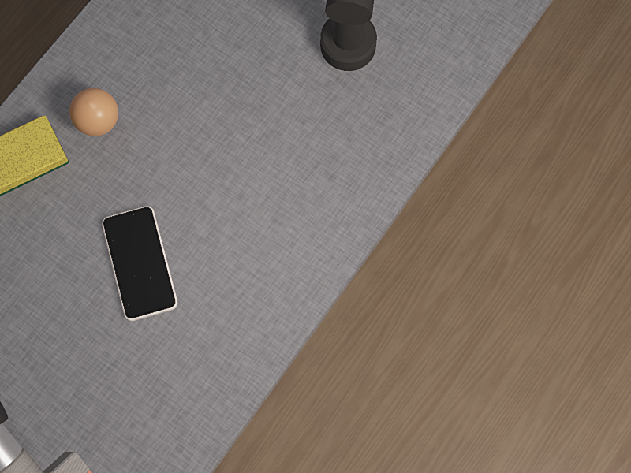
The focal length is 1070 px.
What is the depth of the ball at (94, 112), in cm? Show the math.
Real span: about 6.5 cm
Endpoints: (69, 112), (117, 112)
Span in the image = 117 - 69 = 48 px
Depth = focal length * real span / span in the image = 1070 * 6.5 / 48 = 144.9 cm
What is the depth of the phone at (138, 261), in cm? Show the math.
Real span: about 15.1 cm
Endpoints: (125, 211), (152, 315)
Span in the image = sqrt((152 - 125)^2 + (315 - 211)^2) = 107 px
Depth = focal length * real span / span in the image = 1070 * 15.1 / 107 = 151.0 cm
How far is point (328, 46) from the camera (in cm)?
151.0
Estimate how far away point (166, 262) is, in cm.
145.1
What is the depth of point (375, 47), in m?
1.519
